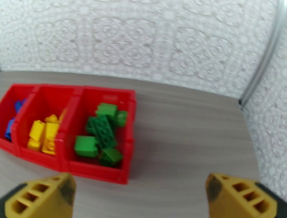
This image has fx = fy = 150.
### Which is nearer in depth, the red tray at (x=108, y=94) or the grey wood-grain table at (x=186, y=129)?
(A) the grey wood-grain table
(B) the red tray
B

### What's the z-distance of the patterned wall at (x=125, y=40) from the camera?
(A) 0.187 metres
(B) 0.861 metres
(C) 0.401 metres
C

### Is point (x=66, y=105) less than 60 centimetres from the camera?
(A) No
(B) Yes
B

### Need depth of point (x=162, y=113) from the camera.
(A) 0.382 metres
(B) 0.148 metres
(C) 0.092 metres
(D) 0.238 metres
A

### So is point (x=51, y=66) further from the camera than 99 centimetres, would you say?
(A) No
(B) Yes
A

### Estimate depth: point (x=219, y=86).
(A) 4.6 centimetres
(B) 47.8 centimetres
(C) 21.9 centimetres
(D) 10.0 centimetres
B

